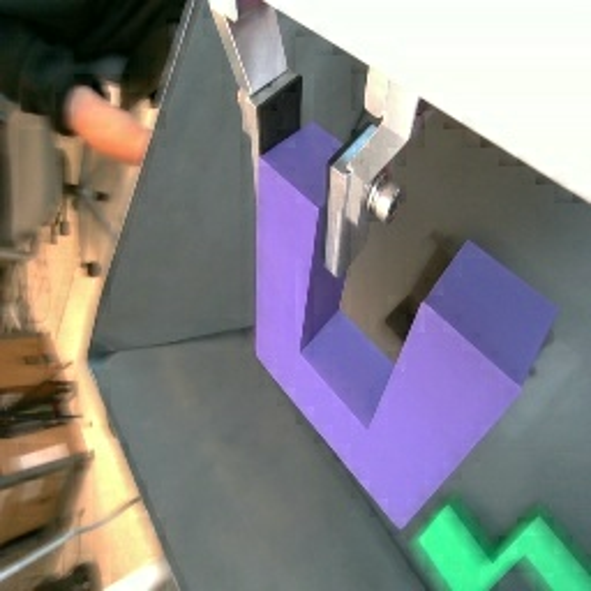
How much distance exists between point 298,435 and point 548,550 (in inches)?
10.26

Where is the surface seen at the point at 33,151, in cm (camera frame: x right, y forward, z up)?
(-134.1, 187.1, 56.7)

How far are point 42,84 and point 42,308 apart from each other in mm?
3129

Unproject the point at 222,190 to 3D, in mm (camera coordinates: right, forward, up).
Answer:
(-84, 455, 99)

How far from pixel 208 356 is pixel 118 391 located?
12.6 centimetres

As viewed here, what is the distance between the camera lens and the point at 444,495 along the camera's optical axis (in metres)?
0.38

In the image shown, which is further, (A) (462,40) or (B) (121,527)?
(B) (121,527)

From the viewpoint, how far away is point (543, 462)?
1.072ft

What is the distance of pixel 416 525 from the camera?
390 mm

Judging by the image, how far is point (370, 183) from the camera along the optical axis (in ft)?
0.35

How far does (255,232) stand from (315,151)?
34.0cm

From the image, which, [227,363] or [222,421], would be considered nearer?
[222,421]

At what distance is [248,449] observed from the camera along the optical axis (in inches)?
17.78

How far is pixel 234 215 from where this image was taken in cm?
46.6

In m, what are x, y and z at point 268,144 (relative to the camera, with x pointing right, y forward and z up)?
(-0.008, 0.135, 0.042)

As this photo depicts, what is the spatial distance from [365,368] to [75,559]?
3.51m

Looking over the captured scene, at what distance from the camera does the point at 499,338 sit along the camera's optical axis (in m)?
0.10

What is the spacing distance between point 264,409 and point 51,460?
9.792ft

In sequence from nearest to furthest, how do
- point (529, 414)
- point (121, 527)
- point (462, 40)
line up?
point (462, 40)
point (529, 414)
point (121, 527)

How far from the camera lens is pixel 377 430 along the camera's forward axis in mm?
145

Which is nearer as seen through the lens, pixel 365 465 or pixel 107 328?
pixel 365 465

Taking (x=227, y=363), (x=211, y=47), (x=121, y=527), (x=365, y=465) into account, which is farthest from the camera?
(x=121, y=527)

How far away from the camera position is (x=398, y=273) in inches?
16.05
